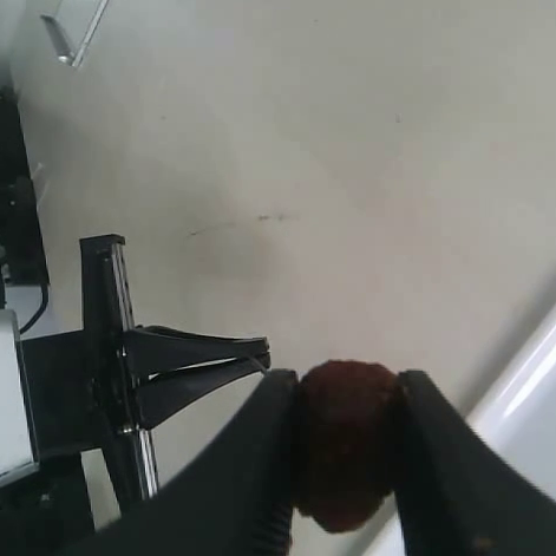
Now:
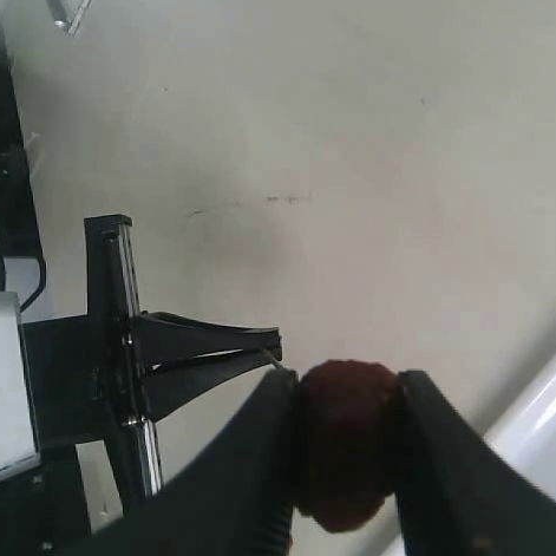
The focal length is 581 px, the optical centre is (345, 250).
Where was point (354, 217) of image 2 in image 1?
[338, 232]
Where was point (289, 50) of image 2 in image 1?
[277, 77]
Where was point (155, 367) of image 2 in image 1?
[151, 377]
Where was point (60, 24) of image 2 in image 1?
[64, 59]
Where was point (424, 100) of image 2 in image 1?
[399, 120]
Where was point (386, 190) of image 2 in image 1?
[367, 205]
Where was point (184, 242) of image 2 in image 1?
[182, 262]
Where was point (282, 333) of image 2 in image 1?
[270, 342]
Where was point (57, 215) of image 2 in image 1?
[62, 242]
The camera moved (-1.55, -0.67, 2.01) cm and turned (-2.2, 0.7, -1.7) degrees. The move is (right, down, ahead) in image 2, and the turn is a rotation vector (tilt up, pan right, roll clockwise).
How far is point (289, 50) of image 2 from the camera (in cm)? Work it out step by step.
Same point in image 1: (277, 77)
Lens distortion: small
With the camera's turn undone = (277, 77) rotated by (2.2, -0.7, 1.7) degrees = (274, 50)
Shift in x = 274 − 289 = -15 px
Pixels from centre = 274 − 345 = -71 px
Depth = (focal length × move right − pixels from centre × move ahead) / shift = (581 × (-1.55) − (-71) × 2.01) / (-15) = (-900.55 − (-142.71)) / (-15) = -757.84 / (-15) = 50.5 cm
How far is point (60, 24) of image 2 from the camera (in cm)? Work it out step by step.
Same point in image 1: (64, 59)
Lens distortion: small
With the camera's turn undone = (64, 59) rotated by (2.2, -0.7, 1.7) degrees = (57, 24)
Shift in x = 57 − 60 = -3 px, too small to triangulate
Depth ≈ 103.8 cm
